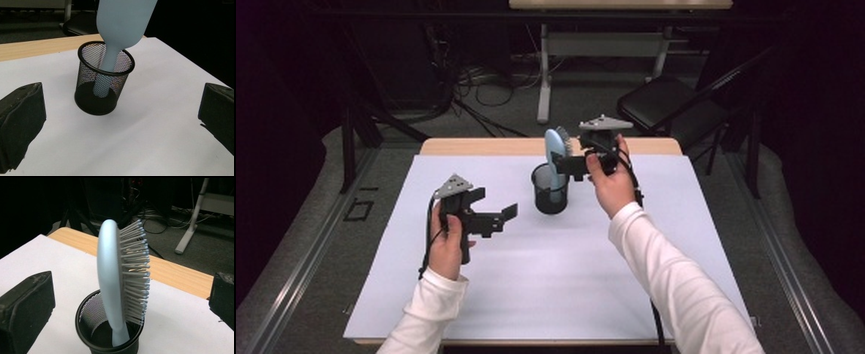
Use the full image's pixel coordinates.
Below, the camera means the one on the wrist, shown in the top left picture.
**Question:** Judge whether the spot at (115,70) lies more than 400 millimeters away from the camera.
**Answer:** no

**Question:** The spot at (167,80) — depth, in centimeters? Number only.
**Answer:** 42.2

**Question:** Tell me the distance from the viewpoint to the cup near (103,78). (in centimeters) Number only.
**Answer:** 22.5

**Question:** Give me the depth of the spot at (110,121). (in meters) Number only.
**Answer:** 0.282

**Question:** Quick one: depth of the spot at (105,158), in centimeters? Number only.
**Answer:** 23.2

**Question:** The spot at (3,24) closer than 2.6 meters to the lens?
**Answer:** yes

